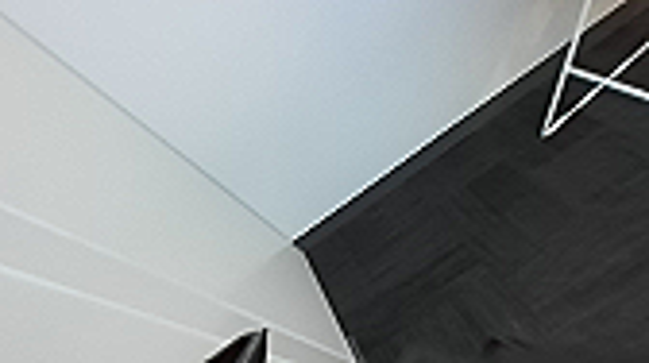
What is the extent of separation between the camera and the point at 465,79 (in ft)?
4.005

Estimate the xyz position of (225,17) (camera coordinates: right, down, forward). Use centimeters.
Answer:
(-22.1, -41.3, 83.1)

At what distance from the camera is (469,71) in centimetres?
120.9

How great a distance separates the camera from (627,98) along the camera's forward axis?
111.8 centimetres

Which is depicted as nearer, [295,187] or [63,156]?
[63,156]

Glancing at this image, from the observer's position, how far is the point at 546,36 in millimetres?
1258

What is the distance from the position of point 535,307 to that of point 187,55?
1.146m

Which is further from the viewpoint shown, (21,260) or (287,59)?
(287,59)

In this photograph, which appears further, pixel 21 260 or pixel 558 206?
pixel 558 206

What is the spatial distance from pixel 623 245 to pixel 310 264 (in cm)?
99.5

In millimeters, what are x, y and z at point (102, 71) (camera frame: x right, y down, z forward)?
(-502, -267, 792)

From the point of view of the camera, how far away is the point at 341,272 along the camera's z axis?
1.304 meters

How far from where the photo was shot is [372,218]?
1.371 metres

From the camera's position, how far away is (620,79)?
1.171 meters

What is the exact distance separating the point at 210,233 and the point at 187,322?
0.977 feet

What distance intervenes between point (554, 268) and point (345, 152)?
2.351 feet

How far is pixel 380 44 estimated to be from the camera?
3.357 feet
